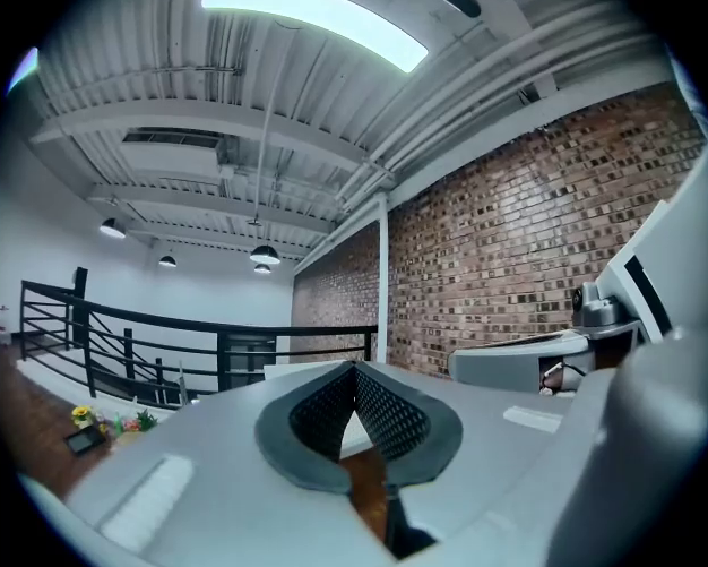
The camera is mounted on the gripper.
larger camera distance the surface at column 361, row 190 or the surface at column 347, row 357 ... The surface at column 347, row 357.
estimated depth of the surface at column 325, row 168 ... 2.15 m.
the surface at column 329, row 232/the surface at column 277, row 138 closer to camera ... The surface at column 277, row 138.
